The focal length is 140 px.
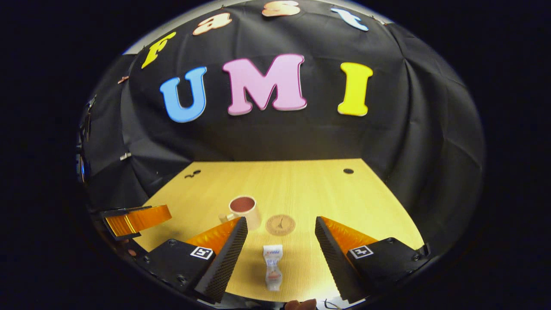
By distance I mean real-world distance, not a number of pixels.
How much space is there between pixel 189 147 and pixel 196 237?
83.1 centimetres

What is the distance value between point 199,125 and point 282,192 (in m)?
0.588

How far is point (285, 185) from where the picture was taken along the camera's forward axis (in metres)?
0.563

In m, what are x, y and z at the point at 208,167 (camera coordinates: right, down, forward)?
(-0.437, 0.062, 0.811)

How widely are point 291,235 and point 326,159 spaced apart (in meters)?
0.550

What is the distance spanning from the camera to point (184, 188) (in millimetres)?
587

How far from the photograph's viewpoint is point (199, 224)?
36.3cm

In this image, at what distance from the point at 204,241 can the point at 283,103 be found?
2.047 feet

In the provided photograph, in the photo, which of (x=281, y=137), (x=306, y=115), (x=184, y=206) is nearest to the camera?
(x=184, y=206)

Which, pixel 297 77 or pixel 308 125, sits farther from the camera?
pixel 308 125

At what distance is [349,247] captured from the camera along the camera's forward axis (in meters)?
0.072

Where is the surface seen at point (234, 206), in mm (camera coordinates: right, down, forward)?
(-112, 143, 338)

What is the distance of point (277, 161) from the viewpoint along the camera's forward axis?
0.795 meters

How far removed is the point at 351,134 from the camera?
25.11 inches

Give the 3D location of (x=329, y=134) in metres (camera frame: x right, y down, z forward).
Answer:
(0.272, -0.142, 0.656)

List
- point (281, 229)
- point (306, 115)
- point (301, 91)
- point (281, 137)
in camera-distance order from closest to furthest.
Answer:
point (281, 229), point (301, 91), point (306, 115), point (281, 137)

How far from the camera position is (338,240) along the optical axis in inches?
3.37

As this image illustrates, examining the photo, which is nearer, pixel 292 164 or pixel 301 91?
pixel 301 91

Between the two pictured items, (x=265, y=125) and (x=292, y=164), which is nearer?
(x=265, y=125)

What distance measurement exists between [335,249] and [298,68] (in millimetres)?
647

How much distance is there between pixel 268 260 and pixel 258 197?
27.9 cm

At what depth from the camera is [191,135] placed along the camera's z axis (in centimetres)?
69.4

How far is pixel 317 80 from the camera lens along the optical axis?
19.43 inches
